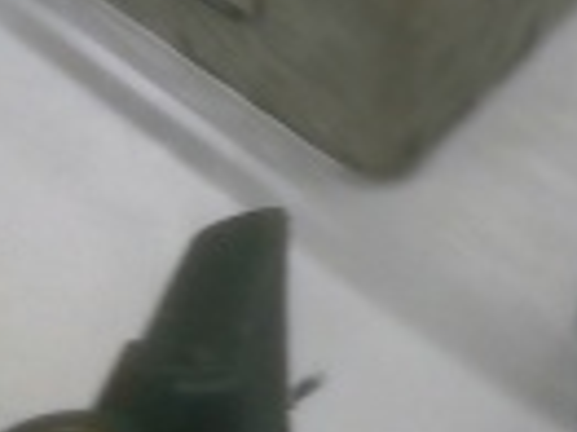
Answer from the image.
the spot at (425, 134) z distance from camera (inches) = 9
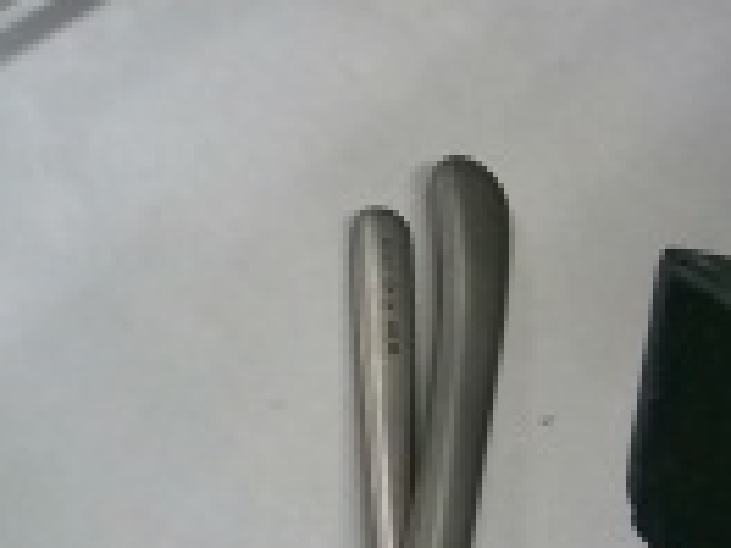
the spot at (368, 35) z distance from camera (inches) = 12
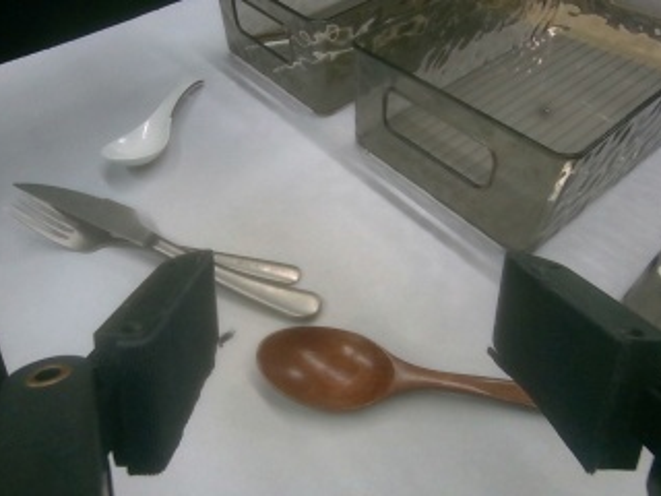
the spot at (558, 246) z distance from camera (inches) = 11
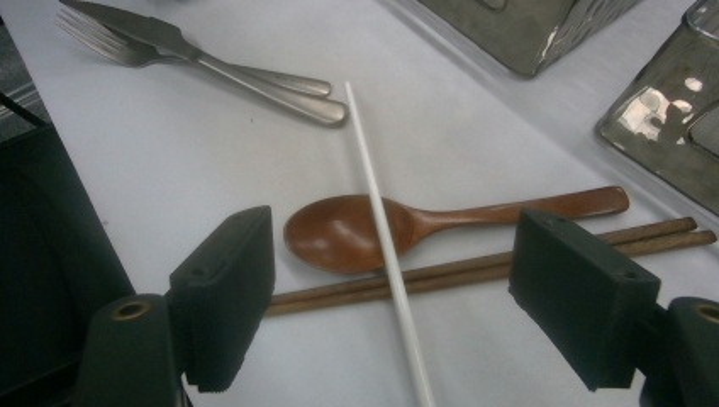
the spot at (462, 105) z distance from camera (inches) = 9
